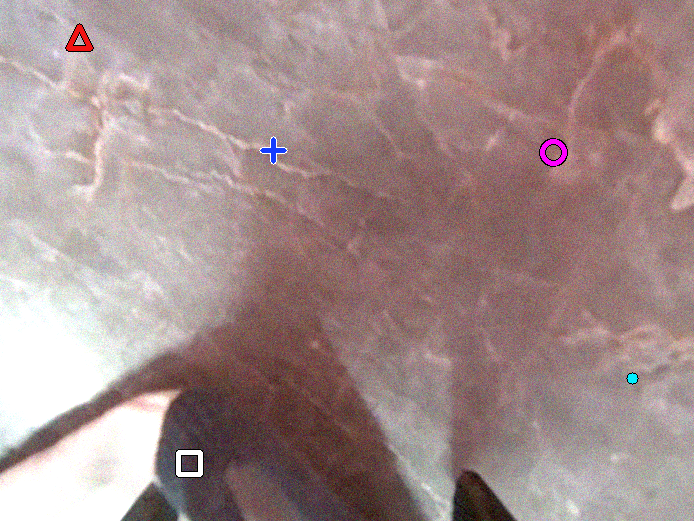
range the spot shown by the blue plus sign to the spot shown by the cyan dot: 8.6 cm
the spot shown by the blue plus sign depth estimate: 8.4 cm
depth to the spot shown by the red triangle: 7.5 cm
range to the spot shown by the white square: 8.8 cm
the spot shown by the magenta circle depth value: 9.0 cm
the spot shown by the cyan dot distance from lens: 10.4 cm
